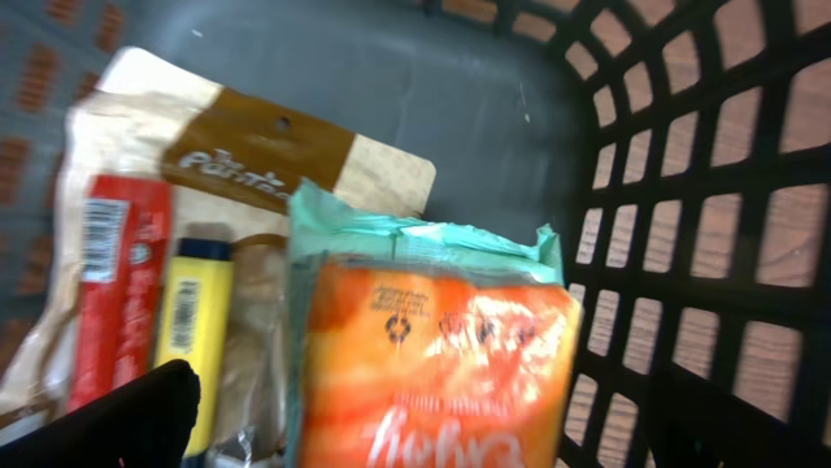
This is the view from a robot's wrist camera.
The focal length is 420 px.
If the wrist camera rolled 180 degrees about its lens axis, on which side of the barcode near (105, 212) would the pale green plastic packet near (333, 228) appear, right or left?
Left.
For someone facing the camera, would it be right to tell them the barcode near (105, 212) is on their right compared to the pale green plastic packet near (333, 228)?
Yes.
